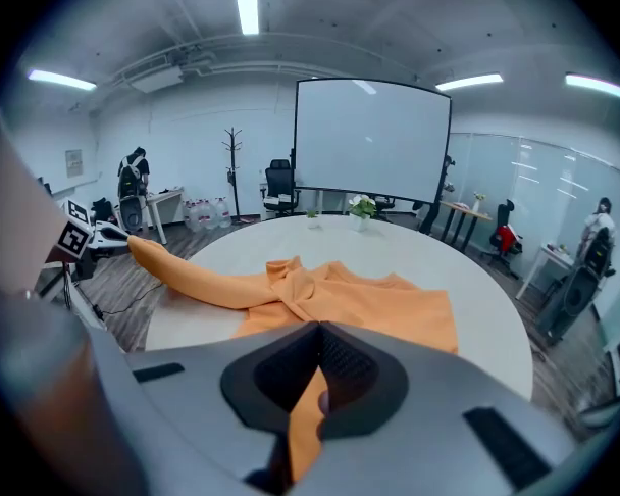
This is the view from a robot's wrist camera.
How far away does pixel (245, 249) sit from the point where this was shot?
0.476m
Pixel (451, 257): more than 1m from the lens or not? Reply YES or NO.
NO
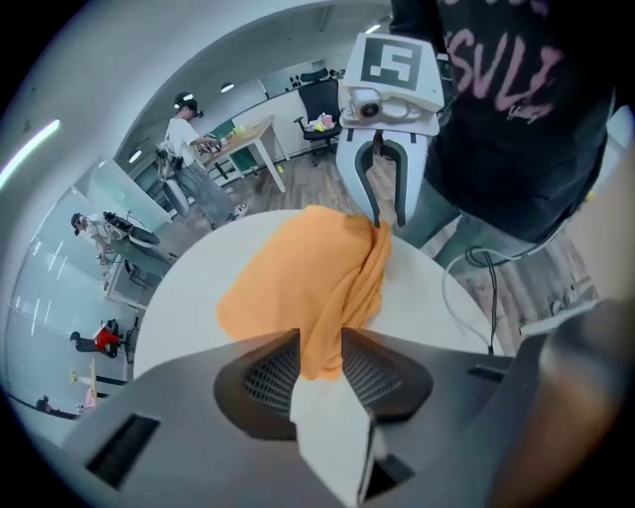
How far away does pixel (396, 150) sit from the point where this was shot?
0.130m
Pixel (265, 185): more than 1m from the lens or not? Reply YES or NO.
YES
